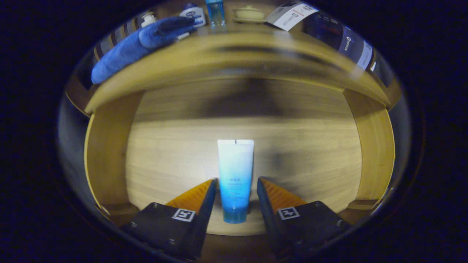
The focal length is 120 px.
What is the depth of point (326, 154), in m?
0.164
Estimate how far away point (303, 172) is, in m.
0.158
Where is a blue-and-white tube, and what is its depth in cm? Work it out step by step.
Pixel: (235, 175)
Endpoints: (218, 181), (252, 181)
Size in pixels = 252 - 218 = 34 px
True size ≈ 4.1 cm
Distance from the camera = focal length × true size / size in pixels = 120 × 4.1 / 34 = 14.5 cm
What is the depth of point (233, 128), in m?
0.184
